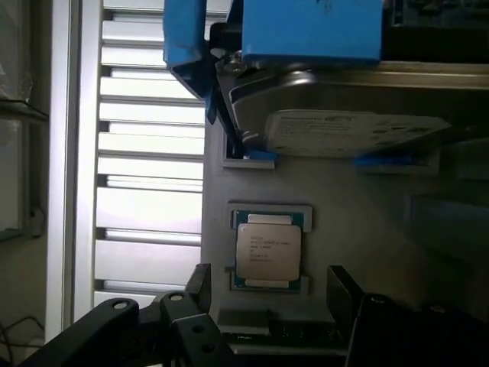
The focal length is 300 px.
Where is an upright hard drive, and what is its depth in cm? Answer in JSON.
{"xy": [344, 130], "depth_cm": 11.3}
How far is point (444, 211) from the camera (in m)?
0.17
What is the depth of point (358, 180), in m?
0.21
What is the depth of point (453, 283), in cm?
20.5
